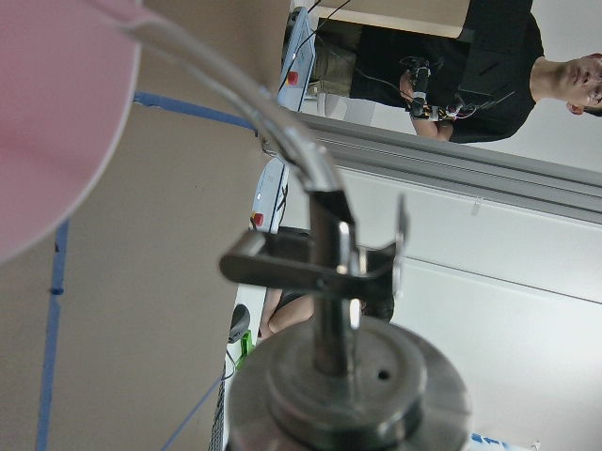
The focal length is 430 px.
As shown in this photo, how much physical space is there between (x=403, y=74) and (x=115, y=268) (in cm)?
136.0

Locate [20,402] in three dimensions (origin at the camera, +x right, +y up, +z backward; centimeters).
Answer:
(-17.1, -10.8, -26.2)

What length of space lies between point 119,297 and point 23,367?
0.10m

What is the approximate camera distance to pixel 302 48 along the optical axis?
1025 millimetres

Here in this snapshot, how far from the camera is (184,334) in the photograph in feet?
1.66

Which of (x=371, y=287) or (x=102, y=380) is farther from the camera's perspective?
(x=102, y=380)

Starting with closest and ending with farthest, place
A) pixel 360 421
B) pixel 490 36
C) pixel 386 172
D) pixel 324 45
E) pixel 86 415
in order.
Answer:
pixel 360 421 → pixel 86 415 → pixel 386 172 → pixel 490 36 → pixel 324 45

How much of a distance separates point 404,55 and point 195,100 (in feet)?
4.08

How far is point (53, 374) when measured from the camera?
0.29 metres

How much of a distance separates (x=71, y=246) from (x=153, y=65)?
0.465ft

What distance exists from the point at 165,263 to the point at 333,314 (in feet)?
0.90

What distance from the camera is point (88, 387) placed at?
0.33 meters

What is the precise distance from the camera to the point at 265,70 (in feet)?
1.87

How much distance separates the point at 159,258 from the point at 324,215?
10.53 inches

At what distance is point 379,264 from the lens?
0.19 metres

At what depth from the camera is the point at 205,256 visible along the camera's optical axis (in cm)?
51.2

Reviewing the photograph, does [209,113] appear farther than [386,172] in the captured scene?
No

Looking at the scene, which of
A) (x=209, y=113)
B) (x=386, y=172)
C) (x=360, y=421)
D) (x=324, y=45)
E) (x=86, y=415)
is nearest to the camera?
(x=360, y=421)

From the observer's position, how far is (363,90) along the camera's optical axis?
5.117ft

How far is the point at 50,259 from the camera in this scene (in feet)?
0.85

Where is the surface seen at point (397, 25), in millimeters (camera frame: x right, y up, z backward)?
(258, 537, -1177)

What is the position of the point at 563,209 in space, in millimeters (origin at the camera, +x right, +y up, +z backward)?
(332, 18, -552)
